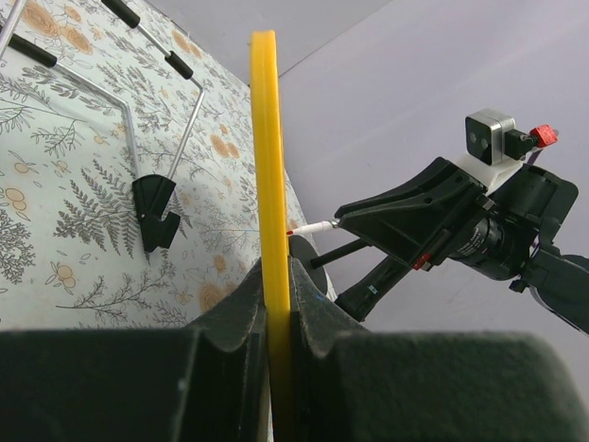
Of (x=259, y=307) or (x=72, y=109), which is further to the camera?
(x=72, y=109)

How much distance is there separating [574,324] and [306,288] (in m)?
0.35

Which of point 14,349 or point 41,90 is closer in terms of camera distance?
point 14,349

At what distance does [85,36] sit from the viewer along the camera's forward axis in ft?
1.25

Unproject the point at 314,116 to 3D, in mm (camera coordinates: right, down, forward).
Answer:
(43, -229, 821)

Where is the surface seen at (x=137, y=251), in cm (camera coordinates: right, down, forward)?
(-13.4, 2.6, 31.1)

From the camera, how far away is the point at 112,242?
0.951ft

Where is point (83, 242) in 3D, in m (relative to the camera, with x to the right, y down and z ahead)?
(-0.156, 0.016, 0.268)

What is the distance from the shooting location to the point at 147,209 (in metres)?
0.33

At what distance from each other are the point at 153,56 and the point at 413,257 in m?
0.42

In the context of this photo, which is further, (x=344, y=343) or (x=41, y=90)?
(x=41, y=90)

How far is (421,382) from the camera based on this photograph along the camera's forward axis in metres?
0.03

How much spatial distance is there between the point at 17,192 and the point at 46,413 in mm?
270

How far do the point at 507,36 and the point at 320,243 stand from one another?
0.51 m

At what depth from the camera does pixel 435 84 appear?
28.14 inches

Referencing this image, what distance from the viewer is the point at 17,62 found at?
288 millimetres

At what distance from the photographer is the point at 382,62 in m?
0.77

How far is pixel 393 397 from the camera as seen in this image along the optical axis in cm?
3.0

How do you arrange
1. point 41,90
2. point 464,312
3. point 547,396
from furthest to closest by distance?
point 464,312, point 41,90, point 547,396

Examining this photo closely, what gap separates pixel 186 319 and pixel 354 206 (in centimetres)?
18.6

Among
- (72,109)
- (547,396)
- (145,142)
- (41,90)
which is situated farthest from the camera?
(145,142)

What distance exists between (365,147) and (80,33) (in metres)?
0.53

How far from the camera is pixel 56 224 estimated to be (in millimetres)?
254
